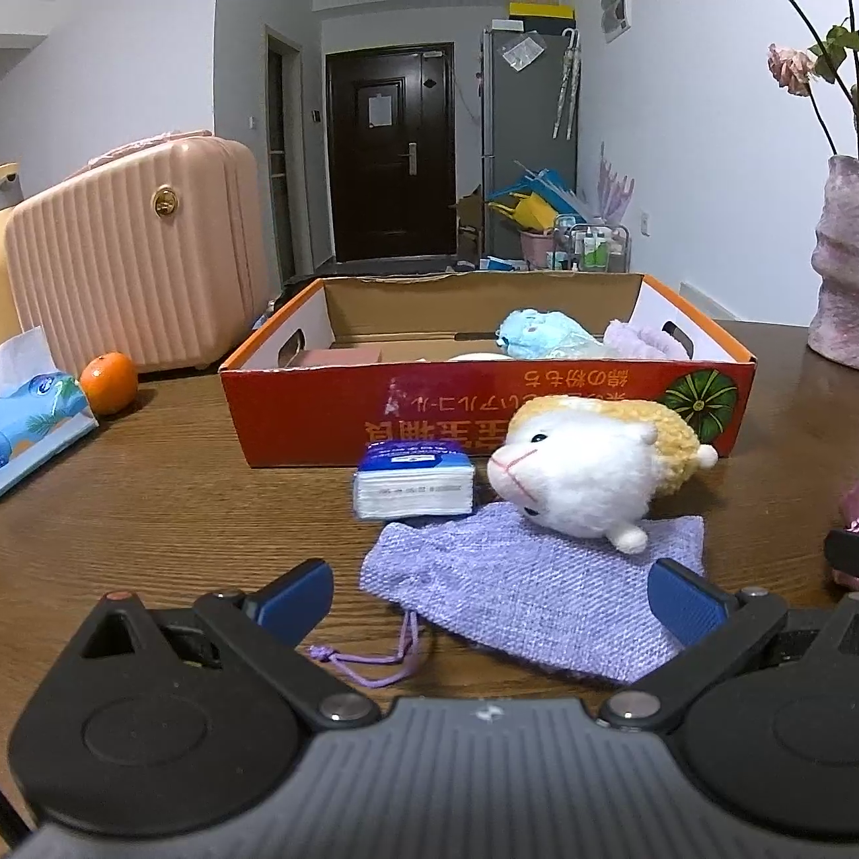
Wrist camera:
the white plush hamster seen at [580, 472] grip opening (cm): 6
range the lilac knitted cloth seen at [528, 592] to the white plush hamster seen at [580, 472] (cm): 5
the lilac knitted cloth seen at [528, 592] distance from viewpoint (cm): 18
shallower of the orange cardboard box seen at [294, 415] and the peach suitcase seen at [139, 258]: orange cardboard box
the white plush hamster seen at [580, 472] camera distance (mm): 171
